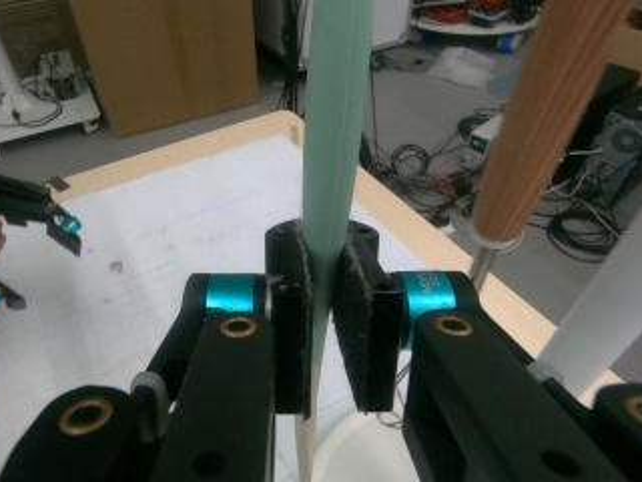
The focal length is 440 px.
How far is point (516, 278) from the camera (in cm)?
134.9
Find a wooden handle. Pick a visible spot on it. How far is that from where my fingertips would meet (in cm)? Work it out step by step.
Where the fingertips would meet: pixel (308, 265), depth ≈ 11.2 cm
Wooden handle: pixel (580, 23), depth ≈ 9.8 cm
Forward = object depth - fingertip depth = 9.8 - 11.2 = -1.4 cm
Right of the fingertips ≈ 6.1 cm
Down from the fingertips ≈ -5.6 cm
Total distance = √(forward² + right² + down²) = √((-1.4)² + 6.1² + (-5.6)²) = 8.4 cm
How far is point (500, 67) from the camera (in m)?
2.402
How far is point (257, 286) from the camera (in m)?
0.085
